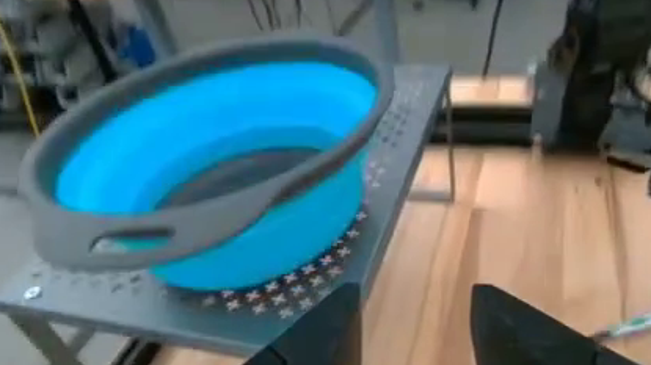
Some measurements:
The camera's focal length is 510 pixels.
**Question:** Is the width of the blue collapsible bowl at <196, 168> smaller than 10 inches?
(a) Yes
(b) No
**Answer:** a

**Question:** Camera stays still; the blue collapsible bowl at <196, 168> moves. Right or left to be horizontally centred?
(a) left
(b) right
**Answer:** b

